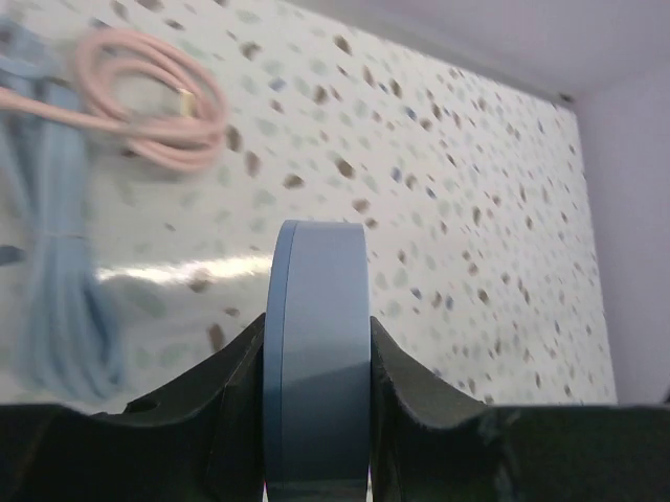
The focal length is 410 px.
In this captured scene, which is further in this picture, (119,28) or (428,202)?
(428,202)

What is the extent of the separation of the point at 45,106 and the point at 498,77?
0.580m

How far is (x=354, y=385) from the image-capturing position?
0.102 meters

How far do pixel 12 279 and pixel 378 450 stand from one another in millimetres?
229

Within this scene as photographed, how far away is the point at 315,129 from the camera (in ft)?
1.205

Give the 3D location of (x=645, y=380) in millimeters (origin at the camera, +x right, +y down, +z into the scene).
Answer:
(567, 235, 753)

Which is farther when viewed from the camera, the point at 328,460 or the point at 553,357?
the point at 553,357

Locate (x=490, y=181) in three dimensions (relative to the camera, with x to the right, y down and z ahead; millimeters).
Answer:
(201, -98, 549)

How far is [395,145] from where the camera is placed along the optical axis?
0.434m

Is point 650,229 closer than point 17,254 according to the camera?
No

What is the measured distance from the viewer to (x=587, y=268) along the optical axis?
2.412 feet

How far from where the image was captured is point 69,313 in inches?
9.17

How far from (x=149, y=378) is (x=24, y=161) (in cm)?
14.5

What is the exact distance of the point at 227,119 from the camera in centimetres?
31.3

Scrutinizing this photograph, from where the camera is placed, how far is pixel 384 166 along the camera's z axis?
0.420m

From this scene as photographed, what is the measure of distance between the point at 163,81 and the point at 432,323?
0.337 metres

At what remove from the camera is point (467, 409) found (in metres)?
0.068
